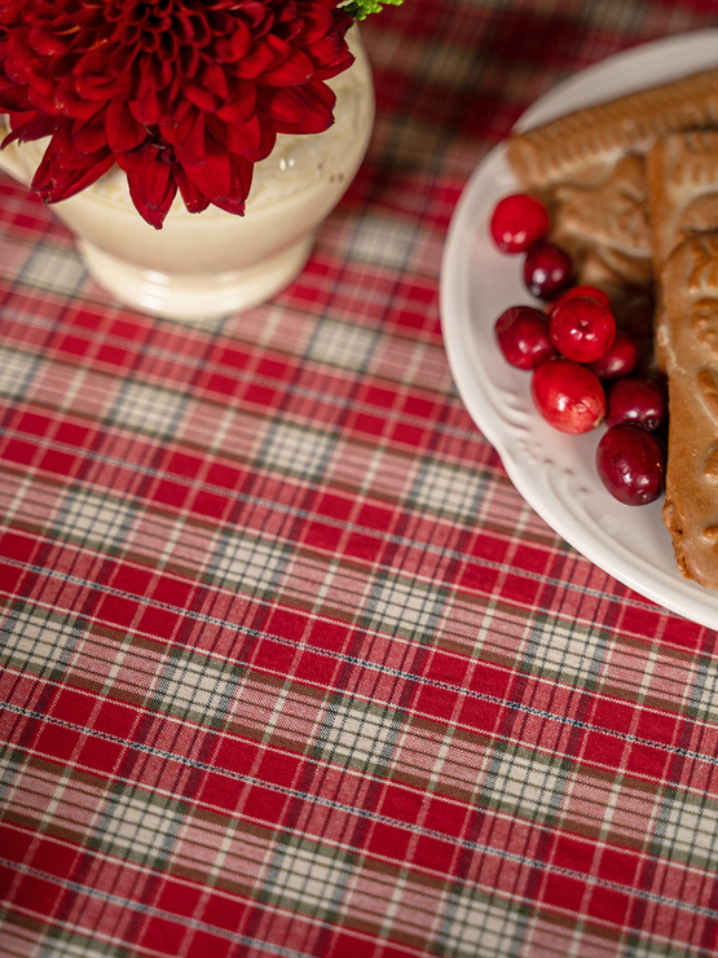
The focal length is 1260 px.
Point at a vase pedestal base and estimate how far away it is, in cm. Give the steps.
Location: (197, 286)
Edge pixels: (101, 284), (303, 268)
Span in the image = √((303 - 101)² + (284 - 268)²) = 203 px
Actual span ≈ 5.0 cm
Distance = focal length · actual span / span in the image = 1260 · 5.0 / 203 = 31.0 cm
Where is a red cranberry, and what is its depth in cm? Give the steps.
Location: (568, 395)
Edge pixels: (537, 367), (598, 425)
Span in the image = √((598 - 537)² + (425 - 367)²) = 84 px
Actual span ≈ 1.9 cm
Distance = focal length · actual span / span in the image = 1260 · 1.9 / 84 = 28.5 cm
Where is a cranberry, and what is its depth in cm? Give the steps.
Location: (630, 465)
Edge pixels: (616, 426), (646, 504)
Span in the image = √((646 - 616)² + (504 - 426)²) = 84 px
Actual span ≈ 1.8 cm
Distance = focal length · actual span / span in the image = 1260 · 1.8 / 84 = 27.0 cm
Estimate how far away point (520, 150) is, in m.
0.310
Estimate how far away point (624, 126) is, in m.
0.308
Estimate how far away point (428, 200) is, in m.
0.335
